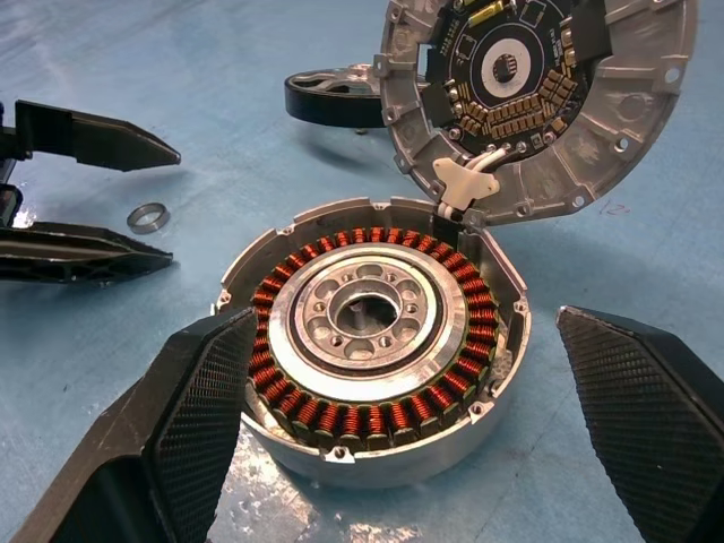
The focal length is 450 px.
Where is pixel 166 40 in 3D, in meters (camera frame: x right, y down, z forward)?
(-0.180, -0.216, 0.415)

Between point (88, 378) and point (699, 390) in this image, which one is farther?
point (88, 378)

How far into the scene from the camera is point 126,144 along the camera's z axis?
23.5 centimetres

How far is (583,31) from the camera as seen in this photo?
0.12 m

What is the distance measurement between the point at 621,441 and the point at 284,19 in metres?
0.45

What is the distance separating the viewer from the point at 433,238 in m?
0.16

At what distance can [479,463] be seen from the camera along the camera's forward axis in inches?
5.24

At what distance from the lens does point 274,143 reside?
0.27 meters

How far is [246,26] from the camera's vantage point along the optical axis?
16.55 inches

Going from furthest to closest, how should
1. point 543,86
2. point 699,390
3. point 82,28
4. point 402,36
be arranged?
point 82,28
point 402,36
point 543,86
point 699,390

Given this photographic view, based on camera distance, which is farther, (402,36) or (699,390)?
(402,36)

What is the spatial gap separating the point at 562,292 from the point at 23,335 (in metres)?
0.23

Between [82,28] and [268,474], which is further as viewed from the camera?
[82,28]

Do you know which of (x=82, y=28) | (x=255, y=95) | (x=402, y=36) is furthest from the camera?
(x=82, y=28)

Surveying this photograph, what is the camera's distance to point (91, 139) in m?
0.23

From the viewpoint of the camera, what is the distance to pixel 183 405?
0.07 meters

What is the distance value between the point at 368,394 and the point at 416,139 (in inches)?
3.55

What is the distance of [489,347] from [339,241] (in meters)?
0.07

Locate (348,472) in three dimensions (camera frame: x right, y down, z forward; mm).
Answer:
(-2, 49, 109)

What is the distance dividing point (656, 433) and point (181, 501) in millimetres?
73

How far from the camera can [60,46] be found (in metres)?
0.44

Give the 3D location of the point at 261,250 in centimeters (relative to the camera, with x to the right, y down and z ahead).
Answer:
(-3.4, -0.7, 15.7)

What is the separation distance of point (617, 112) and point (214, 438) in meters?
0.12
